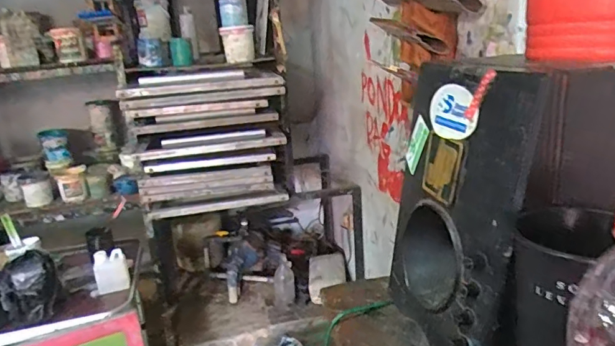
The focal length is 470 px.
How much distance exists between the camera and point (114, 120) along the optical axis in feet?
7.901

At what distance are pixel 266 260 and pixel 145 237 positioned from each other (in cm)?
74.1

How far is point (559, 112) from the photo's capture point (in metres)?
0.342

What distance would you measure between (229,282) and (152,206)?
678 millimetres

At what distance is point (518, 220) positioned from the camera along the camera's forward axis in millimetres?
358

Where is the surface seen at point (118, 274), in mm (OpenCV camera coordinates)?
(-562, 303, 1390)

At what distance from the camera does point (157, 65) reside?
1751 mm

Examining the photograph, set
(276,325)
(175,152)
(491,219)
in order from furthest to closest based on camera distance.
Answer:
(276,325)
(175,152)
(491,219)

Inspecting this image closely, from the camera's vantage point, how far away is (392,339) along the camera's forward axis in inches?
19.34

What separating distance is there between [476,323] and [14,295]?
1228 millimetres

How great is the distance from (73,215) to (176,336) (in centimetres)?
68.0

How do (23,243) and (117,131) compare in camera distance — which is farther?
(117,131)

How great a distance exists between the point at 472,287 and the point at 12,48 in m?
2.045

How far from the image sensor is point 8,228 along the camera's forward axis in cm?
147.9

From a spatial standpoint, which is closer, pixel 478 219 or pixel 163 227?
pixel 478 219

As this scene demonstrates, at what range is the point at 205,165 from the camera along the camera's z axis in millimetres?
1754

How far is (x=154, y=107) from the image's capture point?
160.1cm

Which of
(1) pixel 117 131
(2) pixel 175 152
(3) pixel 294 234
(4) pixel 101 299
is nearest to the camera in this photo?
(4) pixel 101 299

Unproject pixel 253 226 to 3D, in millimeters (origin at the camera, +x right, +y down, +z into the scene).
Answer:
(-291, 284, 2495)

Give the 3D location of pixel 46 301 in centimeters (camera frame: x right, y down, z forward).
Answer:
(-67.1, 33.1, 120.5)

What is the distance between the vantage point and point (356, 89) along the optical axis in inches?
76.18

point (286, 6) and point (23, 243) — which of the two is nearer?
point (23, 243)

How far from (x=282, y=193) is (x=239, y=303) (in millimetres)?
786
